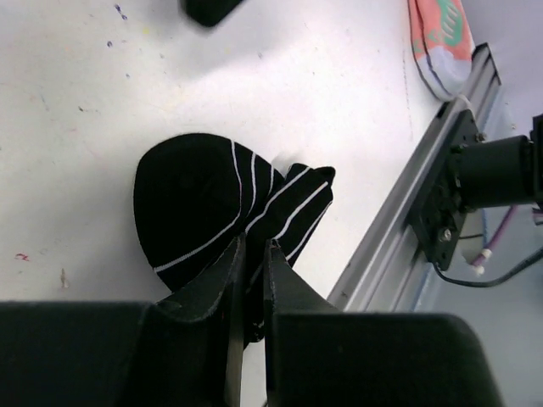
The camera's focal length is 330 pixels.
camera-to-spot at (520, 115) distance: 52 centimeters
the spot at (231, 25) camera range: 17 centimeters
the spot at (402, 92) camera distance: 30 centimeters
